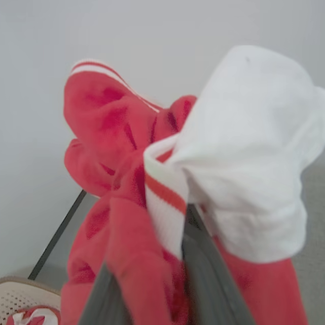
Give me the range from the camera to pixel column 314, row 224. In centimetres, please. That's 28.3 centimetres.
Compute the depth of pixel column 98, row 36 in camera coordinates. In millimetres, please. The depth is 451 millimetres.
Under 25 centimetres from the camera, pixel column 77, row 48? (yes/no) no
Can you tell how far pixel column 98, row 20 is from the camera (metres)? Pixel column 98, row 20 sits about 0.425 metres away.
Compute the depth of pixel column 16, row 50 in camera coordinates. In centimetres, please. Close to 53.0 centimetres.
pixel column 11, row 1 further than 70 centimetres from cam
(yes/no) no
